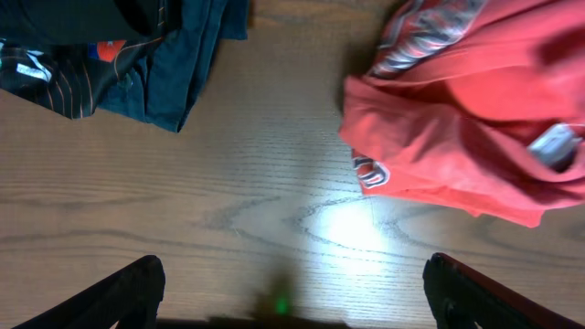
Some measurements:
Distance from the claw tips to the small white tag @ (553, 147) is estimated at 27 cm.
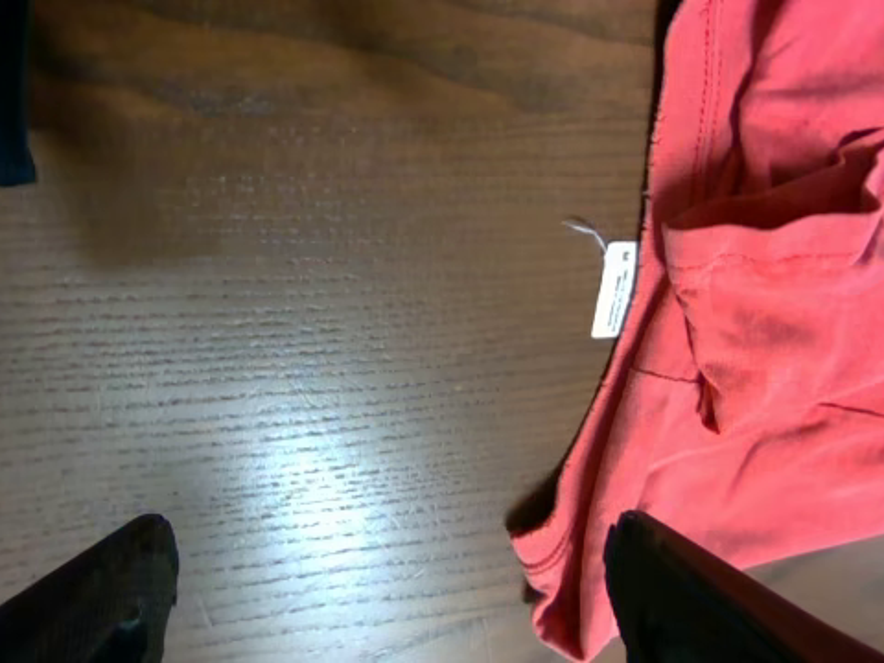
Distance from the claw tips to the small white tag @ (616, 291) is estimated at 13 cm.
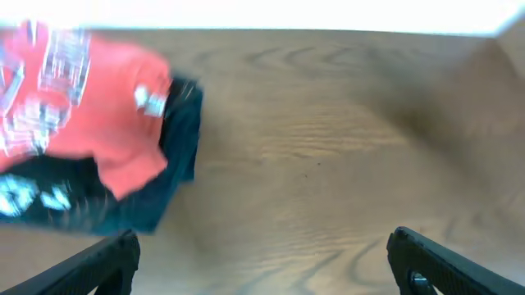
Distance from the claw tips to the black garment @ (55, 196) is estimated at 37 cm.
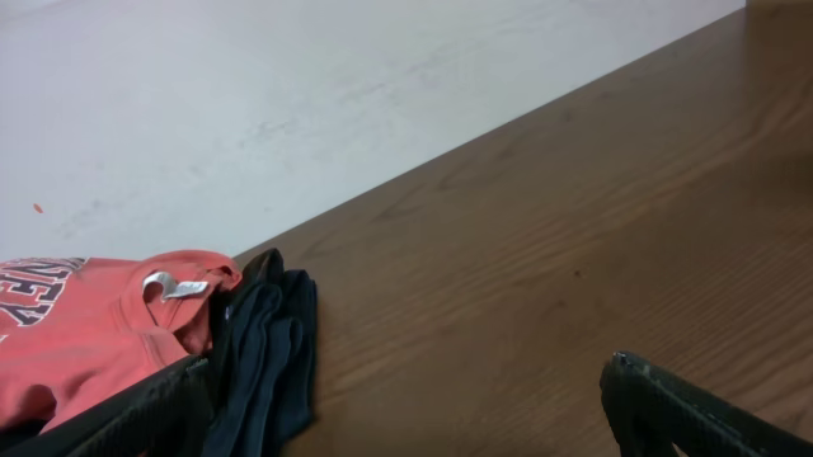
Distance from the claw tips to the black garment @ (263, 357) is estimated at 25 cm.
